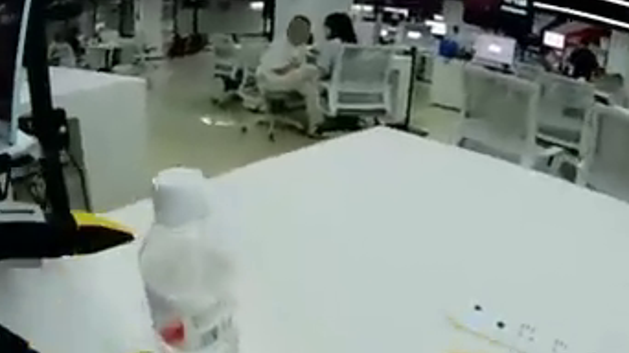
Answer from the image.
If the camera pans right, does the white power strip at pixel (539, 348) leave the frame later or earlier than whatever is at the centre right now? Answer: Later
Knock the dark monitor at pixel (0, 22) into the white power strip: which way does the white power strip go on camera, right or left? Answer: Right
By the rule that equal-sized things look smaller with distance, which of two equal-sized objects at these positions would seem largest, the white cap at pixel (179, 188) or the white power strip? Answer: The white cap
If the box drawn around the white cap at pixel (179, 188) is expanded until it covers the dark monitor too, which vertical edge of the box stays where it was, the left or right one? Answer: Right
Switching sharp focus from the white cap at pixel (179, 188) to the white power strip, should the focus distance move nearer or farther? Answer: Farther
